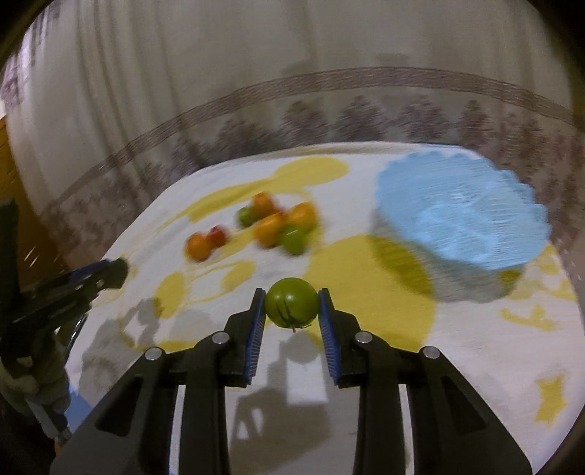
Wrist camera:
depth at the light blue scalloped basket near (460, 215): 226 mm
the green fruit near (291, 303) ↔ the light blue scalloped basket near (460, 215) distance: 254 mm
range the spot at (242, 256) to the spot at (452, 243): 254 mm
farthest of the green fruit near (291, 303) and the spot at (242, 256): The spot at (242, 256)
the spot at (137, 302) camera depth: 254 mm
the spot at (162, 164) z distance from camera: 549 mm
